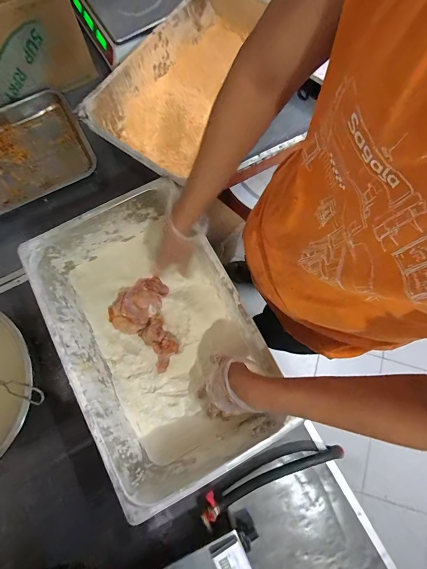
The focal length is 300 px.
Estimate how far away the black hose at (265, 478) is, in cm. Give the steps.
Endpoints: (202, 521), (339, 445)
Actual size ~ 31.3 cm
Size in pixels = sqrt((339 - 202)**2 + (521 - 445)**2) = 157 px
Depth = focal length * actual size / size in pixels = 300 * 31.3 / 157 = 59.8 cm
